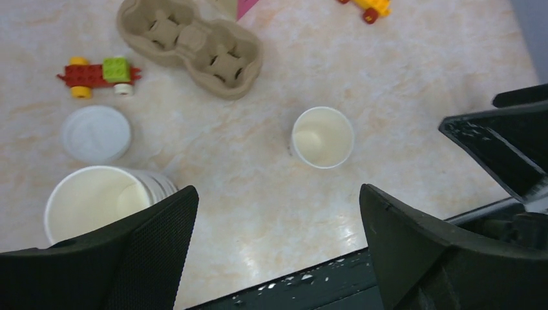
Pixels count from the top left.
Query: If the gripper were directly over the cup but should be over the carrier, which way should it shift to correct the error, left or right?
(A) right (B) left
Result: B
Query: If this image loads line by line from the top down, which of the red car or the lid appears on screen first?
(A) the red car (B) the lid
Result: A
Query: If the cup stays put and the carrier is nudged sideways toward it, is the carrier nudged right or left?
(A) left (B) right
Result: B
